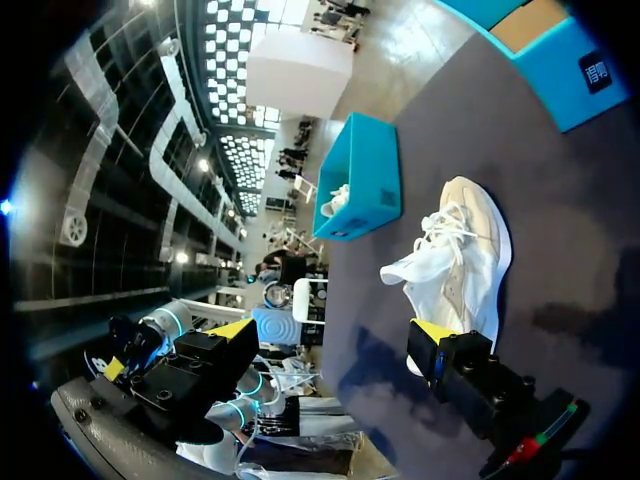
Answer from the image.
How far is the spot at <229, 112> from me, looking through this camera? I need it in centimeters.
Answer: 558.2 cm
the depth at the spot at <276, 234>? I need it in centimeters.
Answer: 677.9 cm
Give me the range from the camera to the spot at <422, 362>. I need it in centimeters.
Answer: 8.5 cm
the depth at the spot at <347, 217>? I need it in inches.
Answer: 21.5 in
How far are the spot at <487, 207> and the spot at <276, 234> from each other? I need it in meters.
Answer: 6.894 m
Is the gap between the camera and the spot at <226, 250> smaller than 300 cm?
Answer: no
